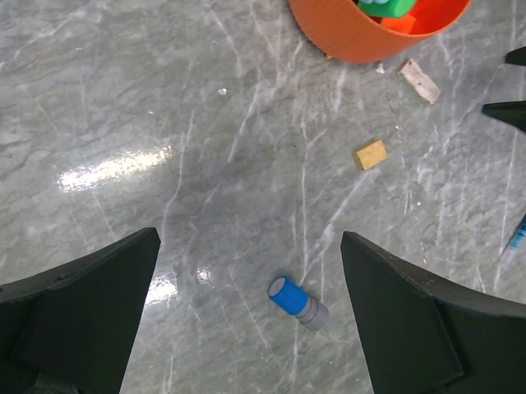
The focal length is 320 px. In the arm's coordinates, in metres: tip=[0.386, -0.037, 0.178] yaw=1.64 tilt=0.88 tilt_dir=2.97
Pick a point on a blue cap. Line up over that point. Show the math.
Blue cap: at (289, 297)
Going straight down, the gripper lands at: (208, 211)
Offset right in the image: about 0.076 m
Offset up in the image: about -0.081 m
Image right, in the arm's axes = (cos(yaw), sin(yaw)) = (cos(1.64), sin(1.64)) = (-0.069, 0.998)
Image up, in the arm's axes = (-sin(yaw), cos(yaw)) = (-0.998, -0.069)
Move = offset right * image right + offset up * image up = 0.076 * (-0.069, 0.998) + (-0.081) * (-0.998, -0.069) = (0.076, 0.081) m
Target = tip + move = (0.386, -0.037) + (0.076, 0.081) = (0.462, 0.044) m
Distance to move = sqrt(0.076^2 + 0.081^2) = 0.111 m
Lined up to begin with (within 0.02 m)? 0.111 >= 0.02, so no
